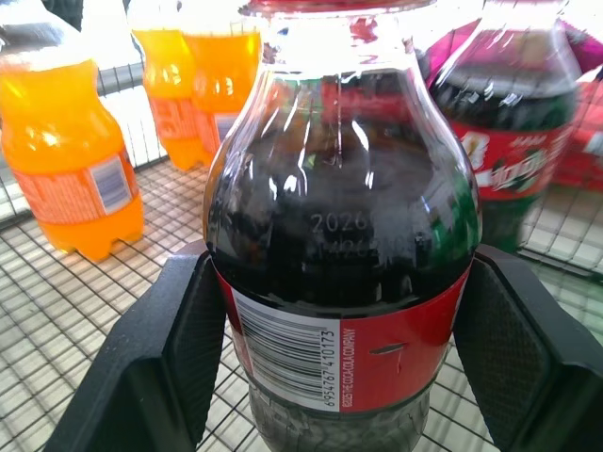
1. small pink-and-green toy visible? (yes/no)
No
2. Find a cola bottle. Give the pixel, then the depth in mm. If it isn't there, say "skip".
(339, 282), 62mm
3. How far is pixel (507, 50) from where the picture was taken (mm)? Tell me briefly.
Estimated at 144mm.
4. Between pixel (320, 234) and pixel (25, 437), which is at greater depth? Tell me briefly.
Pixel (25, 437) is the farther one.
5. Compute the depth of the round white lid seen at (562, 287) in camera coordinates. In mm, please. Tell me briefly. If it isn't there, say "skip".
skip
